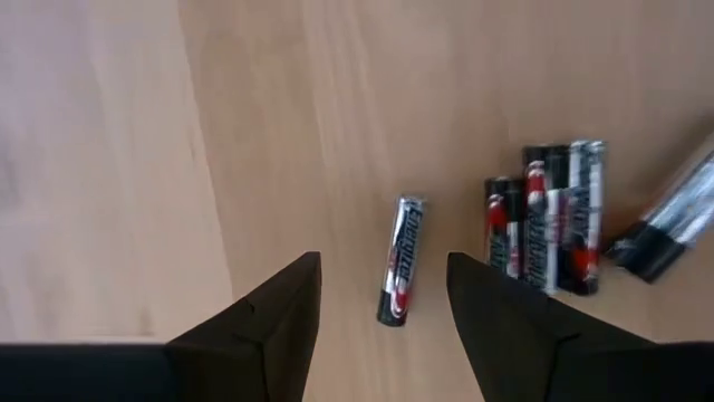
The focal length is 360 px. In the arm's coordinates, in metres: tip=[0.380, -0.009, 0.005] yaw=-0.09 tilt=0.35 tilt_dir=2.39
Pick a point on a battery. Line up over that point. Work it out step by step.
Battery: at (393, 308)
Where the gripper would land: (397, 261)
Offset right in the image: about -0.002 m
Offset up in the image: about -0.016 m
Image right, in the arm's axes = (cos(yaw), sin(yaw)) = (cos(-0.09), sin(-0.09)) = (0.996, -0.090)
Image up, in the arm's axes = (-sin(yaw), cos(yaw)) = (0.090, 0.996)
Move = offset right * image right + offset up * image up = -0.002 * (0.996, -0.090) + (-0.016) * (0.090, 0.996) = (-0.003, -0.016) m
New position = tip + move = (0.380, -0.009) + (-0.003, -0.016) = (0.377, -0.025) m
Length of the move = sqrt((-0.003)^2 + (-0.016)^2) = 0.016 m
Lined up already (within 0.02 m)? 0.016 < 0.02, so yes
